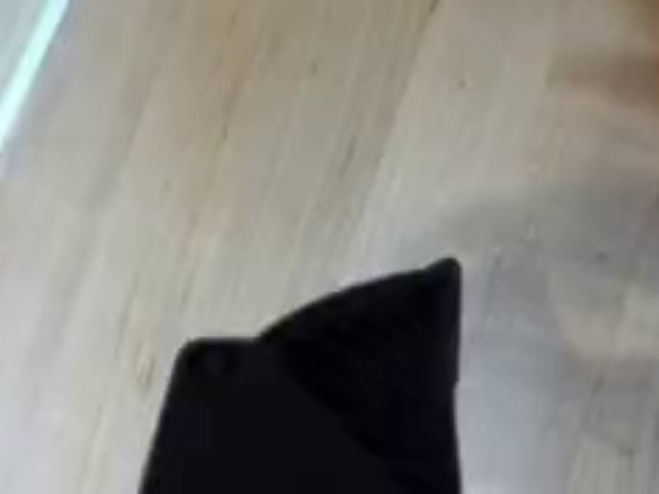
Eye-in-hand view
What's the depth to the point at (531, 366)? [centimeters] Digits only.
31.8
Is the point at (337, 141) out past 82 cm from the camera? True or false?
False
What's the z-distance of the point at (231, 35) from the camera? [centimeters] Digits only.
37.0
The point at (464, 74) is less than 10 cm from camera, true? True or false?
False
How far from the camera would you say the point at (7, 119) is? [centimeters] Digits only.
39.7
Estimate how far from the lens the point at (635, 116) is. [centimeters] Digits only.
31.5
